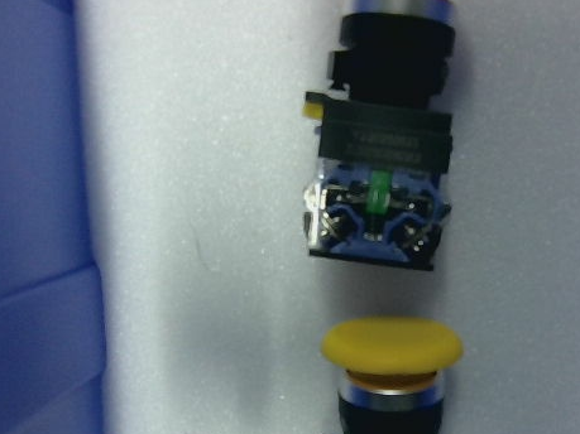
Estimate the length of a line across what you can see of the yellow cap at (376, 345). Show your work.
Real size ~ 4.1 cm
Edge pixels: (322, 345), (461, 345)
Apparent size = 461 - 322 = 139 px
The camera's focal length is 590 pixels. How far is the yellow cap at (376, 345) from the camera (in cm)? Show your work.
Distance from the camera = focal length * real size / apparent size = 590 * 4.1 / 139 = 17.4 cm
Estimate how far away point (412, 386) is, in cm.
16.6
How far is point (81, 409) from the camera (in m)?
0.183
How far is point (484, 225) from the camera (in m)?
0.184
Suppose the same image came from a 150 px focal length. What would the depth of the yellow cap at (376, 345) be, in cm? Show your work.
Distance from the camera = focal length * real size / apparent size = 150 * 4.1 / 139 = 4.4 cm
